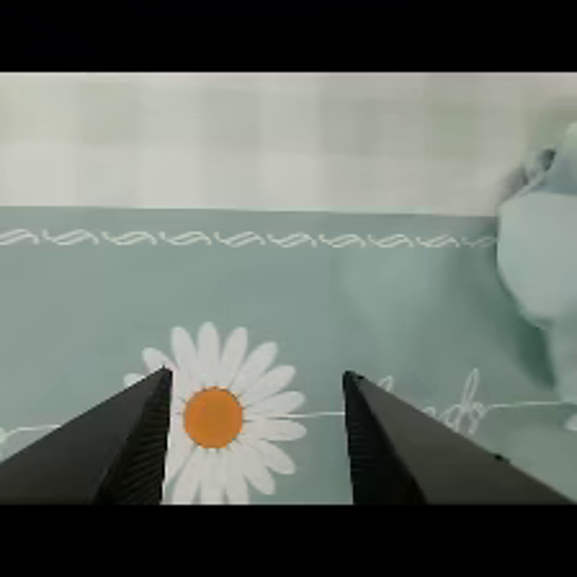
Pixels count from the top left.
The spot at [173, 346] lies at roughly 38.3 cm from the camera.
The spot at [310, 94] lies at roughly 41.3 cm from the camera.
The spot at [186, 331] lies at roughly 38.6 cm from the camera.
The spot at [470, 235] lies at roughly 43.4 cm from the camera.
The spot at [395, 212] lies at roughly 42.3 cm from the camera.
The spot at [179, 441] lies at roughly 38.0 cm from the camera.
